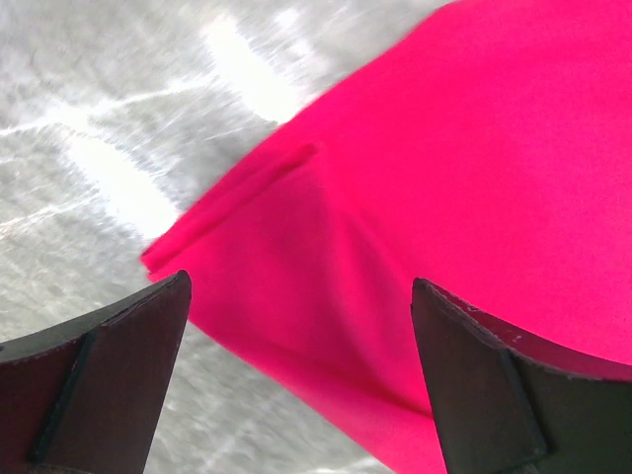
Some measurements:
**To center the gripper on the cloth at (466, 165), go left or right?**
Right

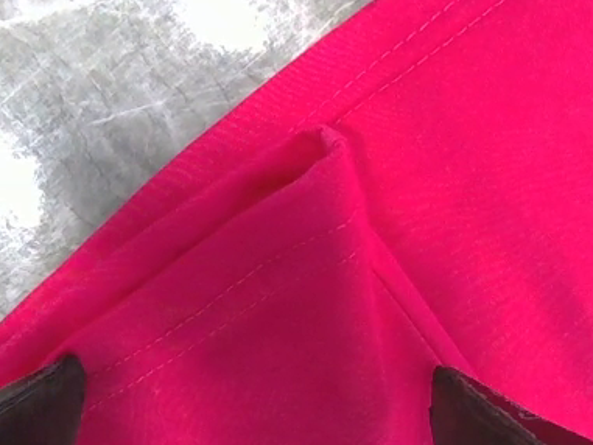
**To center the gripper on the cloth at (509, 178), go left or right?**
Right

